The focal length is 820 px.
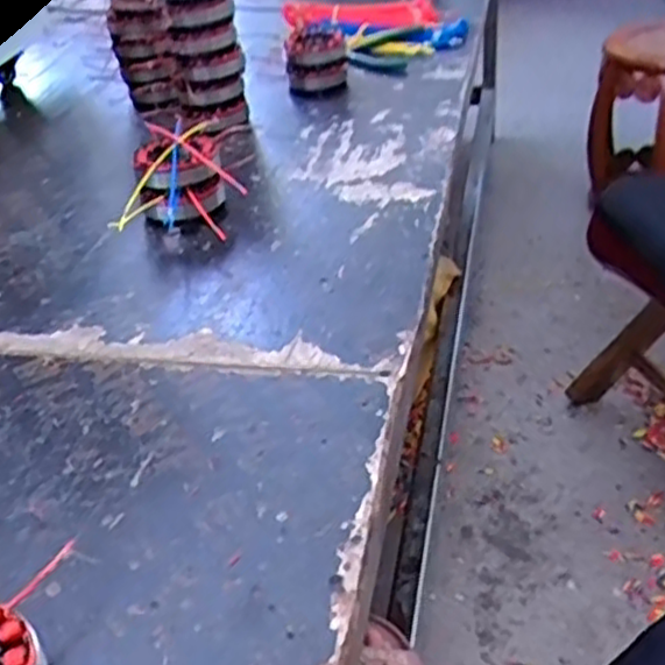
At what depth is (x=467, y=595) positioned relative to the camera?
1.066m

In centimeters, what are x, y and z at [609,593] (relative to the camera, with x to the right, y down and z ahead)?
(34.8, 32.8, 104.4)

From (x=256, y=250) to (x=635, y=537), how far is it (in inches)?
26.85

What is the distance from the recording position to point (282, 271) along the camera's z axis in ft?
2.383

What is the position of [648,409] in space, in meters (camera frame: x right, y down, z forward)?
(0.489, 0.119, 1.293)

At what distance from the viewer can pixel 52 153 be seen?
41.63 inches

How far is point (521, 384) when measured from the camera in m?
1.364

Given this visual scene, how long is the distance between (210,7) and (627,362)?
0.801m

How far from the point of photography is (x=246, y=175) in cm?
91.9

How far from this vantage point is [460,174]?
177.1 centimetres

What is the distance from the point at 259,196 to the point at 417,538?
17.15 inches

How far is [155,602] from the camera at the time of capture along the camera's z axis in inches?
17.37

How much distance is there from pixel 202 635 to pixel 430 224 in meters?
0.464

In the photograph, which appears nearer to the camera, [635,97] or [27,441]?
[27,441]

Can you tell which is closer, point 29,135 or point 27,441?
point 27,441

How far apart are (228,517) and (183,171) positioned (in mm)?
433

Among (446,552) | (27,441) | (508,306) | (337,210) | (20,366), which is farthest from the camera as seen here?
(508,306)

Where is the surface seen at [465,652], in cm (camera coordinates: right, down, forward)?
(16.1, 38.8, 99.8)

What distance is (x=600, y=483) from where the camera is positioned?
120.1cm

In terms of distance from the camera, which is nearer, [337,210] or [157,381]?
[157,381]

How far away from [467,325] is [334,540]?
1071mm

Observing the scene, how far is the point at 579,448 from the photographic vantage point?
1260mm

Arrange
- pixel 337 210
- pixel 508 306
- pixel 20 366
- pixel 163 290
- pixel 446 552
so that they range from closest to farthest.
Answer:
1. pixel 20 366
2. pixel 163 290
3. pixel 337 210
4. pixel 446 552
5. pixel 508 306
